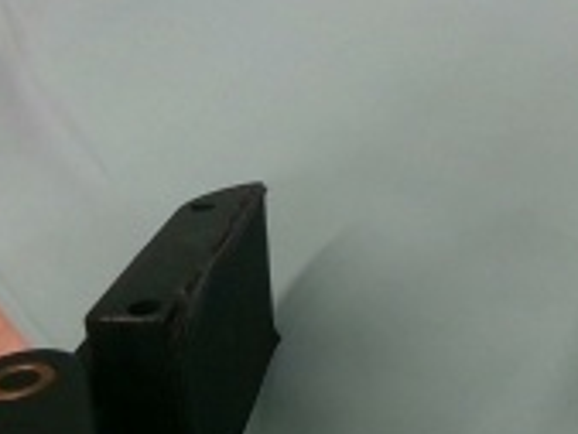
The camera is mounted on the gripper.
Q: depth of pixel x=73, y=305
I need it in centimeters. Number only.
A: 12
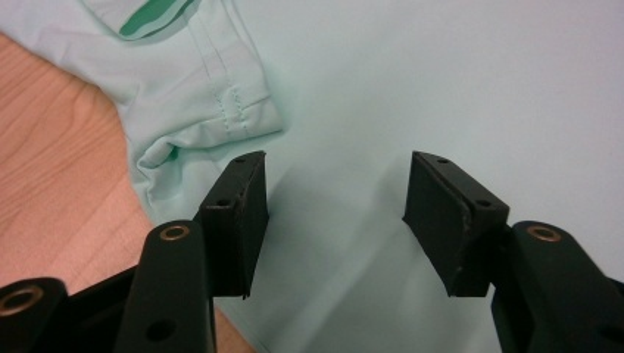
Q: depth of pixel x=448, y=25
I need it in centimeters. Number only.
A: 14
